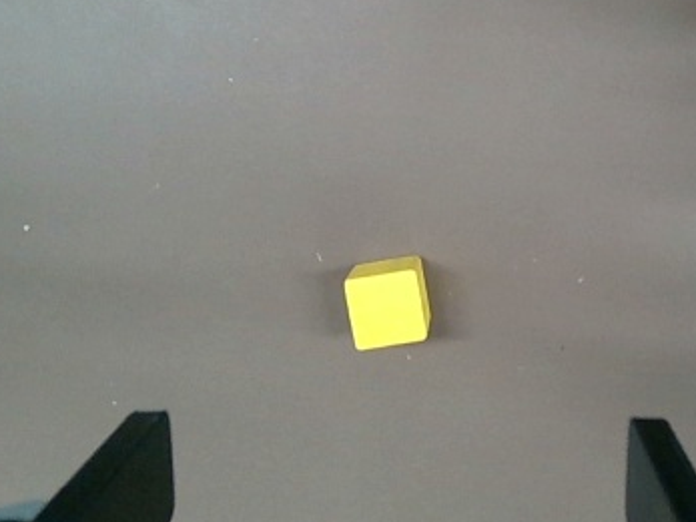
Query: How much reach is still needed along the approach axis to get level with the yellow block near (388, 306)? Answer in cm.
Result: Roughly 34.5 centimeters.
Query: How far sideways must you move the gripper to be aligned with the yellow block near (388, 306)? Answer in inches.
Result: 1.3 inches to the left, roughly.
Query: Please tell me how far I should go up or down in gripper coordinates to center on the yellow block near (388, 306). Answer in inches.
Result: You'd move 3.2 inches down.
